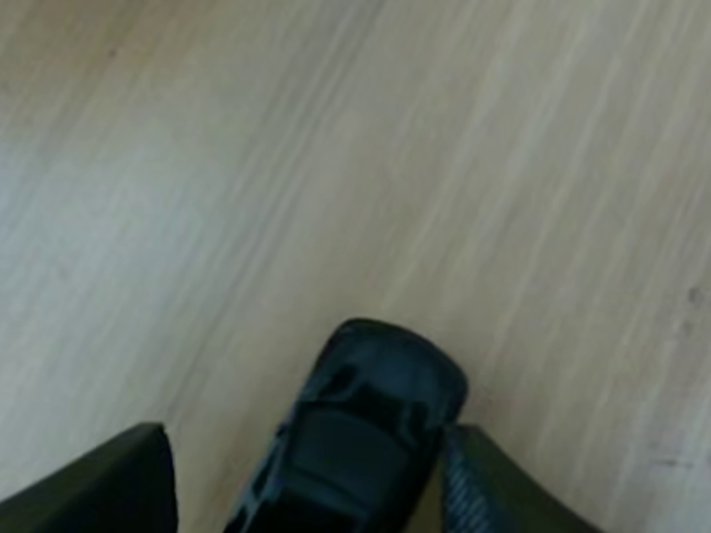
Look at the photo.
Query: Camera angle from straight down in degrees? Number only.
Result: 13
